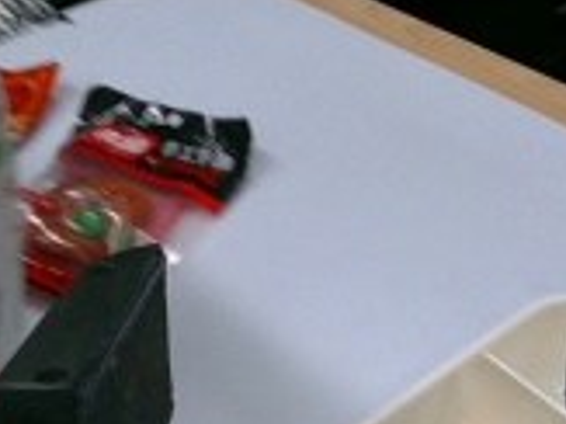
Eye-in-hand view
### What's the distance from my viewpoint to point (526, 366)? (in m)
Roughly 0.293 m from the viewpoint.

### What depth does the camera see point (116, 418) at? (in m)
0.074 m.

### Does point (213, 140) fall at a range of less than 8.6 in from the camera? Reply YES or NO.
NO

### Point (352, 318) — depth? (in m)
Close to 0.353 m.

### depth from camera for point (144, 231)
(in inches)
Roughly 15.4 in from the viewpoint.

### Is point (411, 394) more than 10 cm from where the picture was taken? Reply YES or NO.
YES

